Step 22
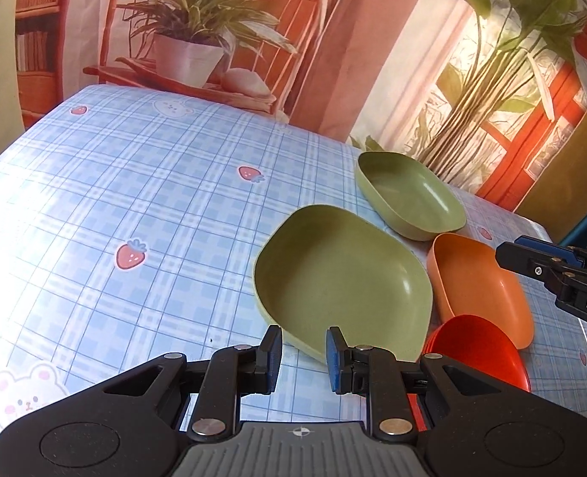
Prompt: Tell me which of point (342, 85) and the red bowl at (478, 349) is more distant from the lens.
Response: Point (342, 85).

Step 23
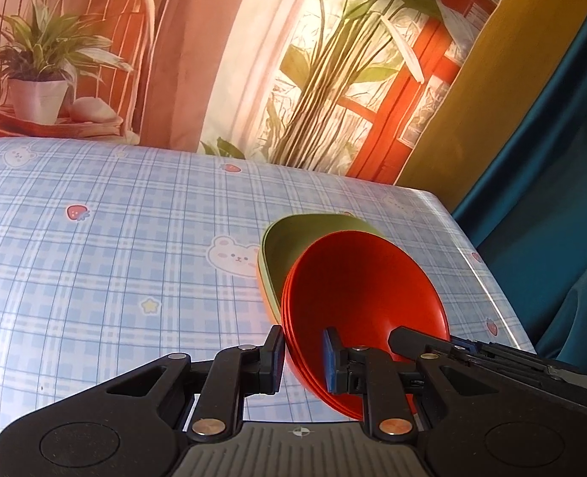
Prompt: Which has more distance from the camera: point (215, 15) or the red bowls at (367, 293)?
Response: Point (215, 15).

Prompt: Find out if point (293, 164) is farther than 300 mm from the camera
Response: Yes.

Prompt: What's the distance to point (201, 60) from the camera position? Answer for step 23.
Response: 415 mm.

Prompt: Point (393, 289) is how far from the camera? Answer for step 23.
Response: 186 mm.

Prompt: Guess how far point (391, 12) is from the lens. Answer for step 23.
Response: 379 mm.

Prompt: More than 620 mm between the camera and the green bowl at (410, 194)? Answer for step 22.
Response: No.

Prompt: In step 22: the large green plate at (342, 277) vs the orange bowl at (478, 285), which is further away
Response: The orange bowl.

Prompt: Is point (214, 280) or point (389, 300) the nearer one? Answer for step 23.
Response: Point (389, 300).

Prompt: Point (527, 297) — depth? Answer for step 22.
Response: 351 mm.

